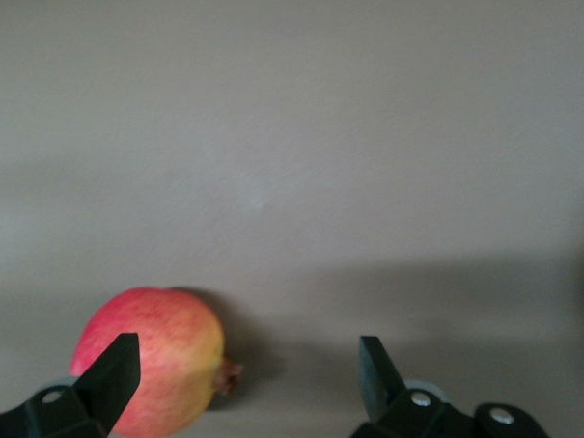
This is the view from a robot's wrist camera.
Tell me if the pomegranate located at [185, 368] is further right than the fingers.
no
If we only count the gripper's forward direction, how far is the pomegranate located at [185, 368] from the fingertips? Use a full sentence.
Moving straight along its axis, the tool tip reaches the level of the pomegranate located at [185, 368] after 0.8 centimeters.
